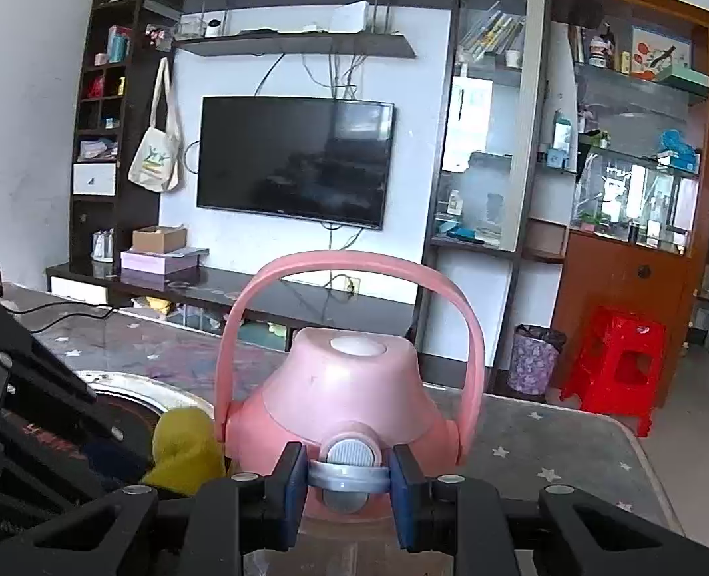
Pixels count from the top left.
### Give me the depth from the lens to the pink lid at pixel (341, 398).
Around 0.15 meters.

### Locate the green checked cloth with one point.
There isn't a green checked cloth in this view.

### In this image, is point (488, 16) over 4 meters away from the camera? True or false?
False.

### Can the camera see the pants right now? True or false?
False.

